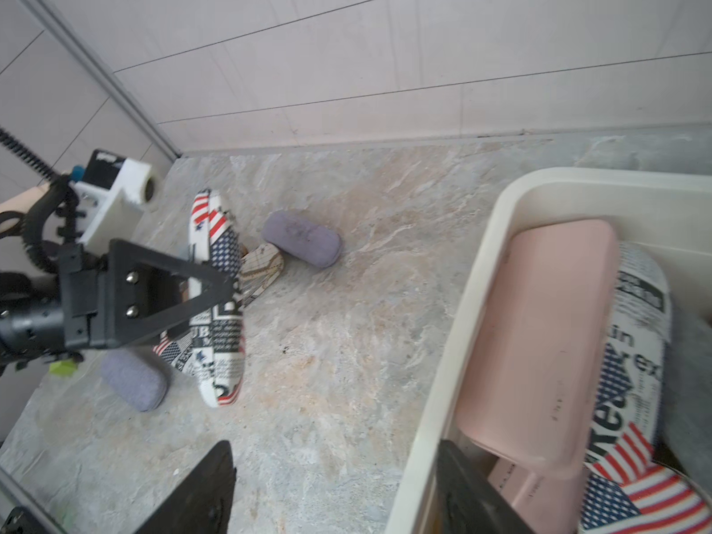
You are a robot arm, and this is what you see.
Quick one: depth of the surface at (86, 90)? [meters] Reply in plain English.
The surface at (86, 90) has a depth from the camera of 0.642 m.

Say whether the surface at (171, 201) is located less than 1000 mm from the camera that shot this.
yes

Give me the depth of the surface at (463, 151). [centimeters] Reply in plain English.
The surface at (463, 151) is at a depth of 52.8 cm.

